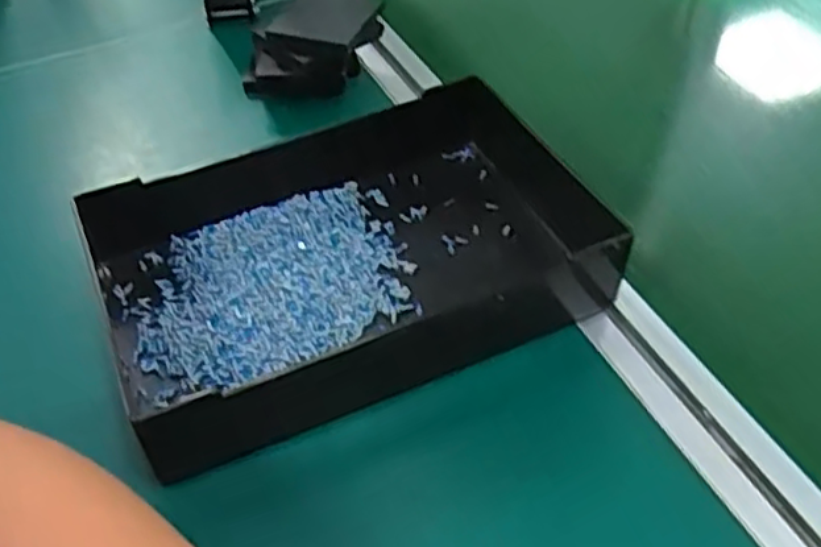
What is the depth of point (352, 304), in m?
0.432
